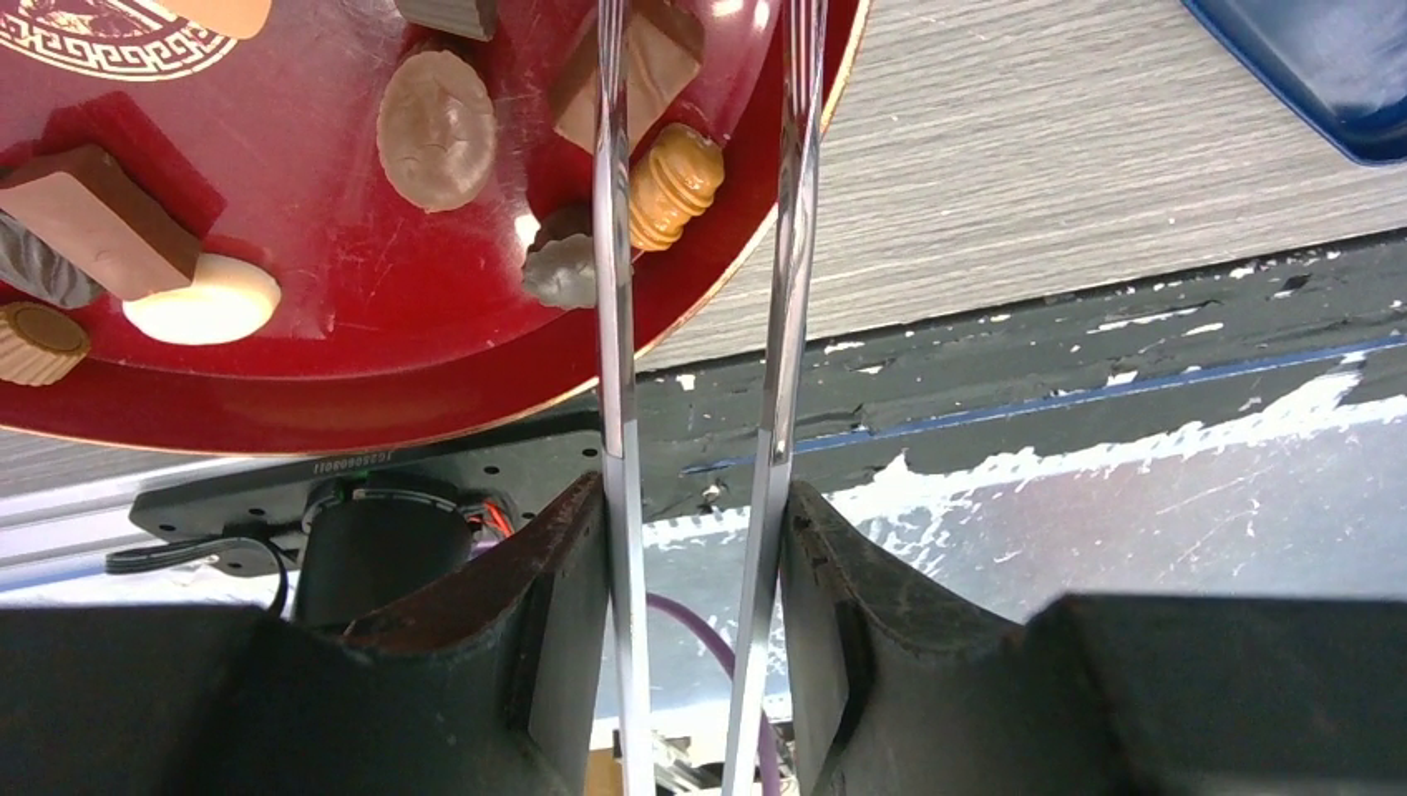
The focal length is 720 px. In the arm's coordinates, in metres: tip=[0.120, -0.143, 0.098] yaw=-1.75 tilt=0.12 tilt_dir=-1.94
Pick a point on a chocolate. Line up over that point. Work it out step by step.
Chocolate: pixel (70, 194)
Going straight down, the gripper lands at: (661, 258)
Error right in the picture ≈ -0.131 m
Error up in the picture ≈ 0.033 m
Picture right, in the arm's axes = (cos(yaw), sin(yaw)) = (cos(-1.75), sin(-1.75)) = (-0.178, -0.984)
Picture up, in the arm's axes = (-sin(yaw), cos(yaw)) = (0.984, -0.178)
Move = error right * picture right + error up * picture up = -0.131 * (-0.178, -0.984) + 0.033 * (0.984, -0.178) = (0.056, 0.123) m
Goal = tip + move = (0.120, -0.143) + (0.056, 0.123) = (0.176, -0.020) m
Length of the move = sqrt(0.056^2 + 0.123^2) = 0.135 m
Already lined up (within 0.02 m)? 0.135 >= 0.02, so no
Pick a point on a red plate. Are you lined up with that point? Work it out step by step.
Red plate: pixel (407, 352)
Going straight down, the gripper lands at: (661, 258)
Error right in the picture ≈ -0.084 m
Error up in the picture ≈ -0.045 m
Picture right, in the arm's axes = (cos(yaw), sin(yaw)) = (cos(-1.75), sin(-1.75)) = (-0.178, -0.984)
Picture up, in the arm's axes = (-sin(yaw), cos(yaw)) = (0.984, -0.178)
Move = error right * picture right + error up * picture up = -0.084 * (-0.178, -0.984) + (-0.045) * (0.984, -0.178) = (-0.029, 0.091) m
Goal = tip + move = (0.120, -0.143) + (-0.029, 0.091) = (0.091, -0.052) m
Length of the move = sqrt((-0.029)^2 + 0.091^2) = 0.096 m
Lined up (within 0.02 m)? 0.096 >= 0.02, so no
